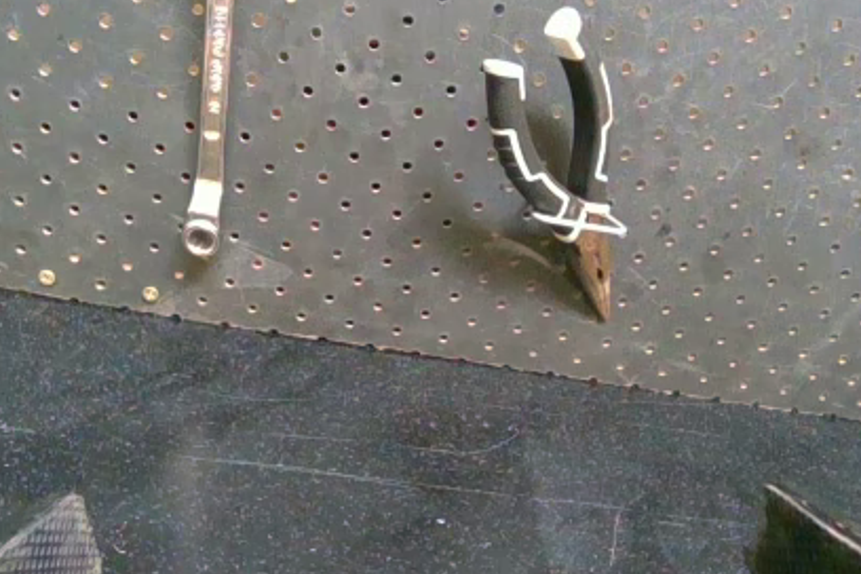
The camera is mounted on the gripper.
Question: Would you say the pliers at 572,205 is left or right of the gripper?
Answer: To bring the tool in line with the pliers at 572,205, nudge it right.

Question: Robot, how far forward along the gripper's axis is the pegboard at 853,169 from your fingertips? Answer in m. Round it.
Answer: Ignoring sideways offset, the pegboard at 853,169 is ahead of the fingertips along the tool axis by 0.27 m.

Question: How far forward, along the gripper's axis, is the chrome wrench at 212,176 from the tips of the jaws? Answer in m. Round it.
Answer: To be level with the chrome wrench at 212,176, the gripper must still advance 0.24 m.

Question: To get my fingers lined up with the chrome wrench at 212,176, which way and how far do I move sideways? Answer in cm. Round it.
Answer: The off-center distance of the chrome wrench at 212,176 from the gripper centerline is 11 cm left.

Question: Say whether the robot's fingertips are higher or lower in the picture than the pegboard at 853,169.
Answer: In the picture, the robot's fingertips appear lower than the pegboard at 853,169.

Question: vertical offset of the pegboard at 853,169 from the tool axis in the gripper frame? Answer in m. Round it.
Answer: The up/down move of the end effector in its own frame that lines it up with the pegboard at 853,169 is 0.03 m down.

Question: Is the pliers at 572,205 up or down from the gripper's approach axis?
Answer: To aim directly at the pliers at 572,205, the end effector must shift, in its own frame, down.

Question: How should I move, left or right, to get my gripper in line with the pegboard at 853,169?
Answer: The side of the gripper that the pegboard at 853,169 is on is the right.

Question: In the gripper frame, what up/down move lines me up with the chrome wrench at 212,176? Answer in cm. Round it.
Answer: The up/down offset of the chrome wrench at 212,176 from the tool axis, in gripper coordinates, is 3 cm down.

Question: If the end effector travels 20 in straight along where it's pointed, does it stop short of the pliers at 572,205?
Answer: no

